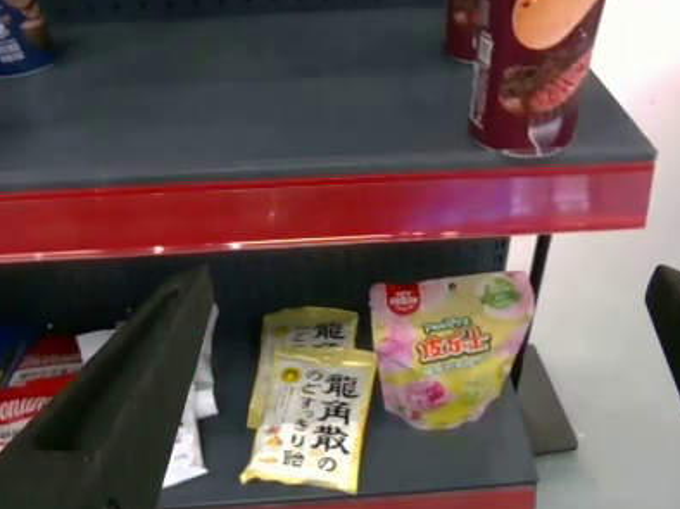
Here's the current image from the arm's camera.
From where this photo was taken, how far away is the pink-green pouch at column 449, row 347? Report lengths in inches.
24.1

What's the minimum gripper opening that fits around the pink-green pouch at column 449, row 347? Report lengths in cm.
16.4

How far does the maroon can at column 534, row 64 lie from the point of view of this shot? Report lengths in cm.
29.5

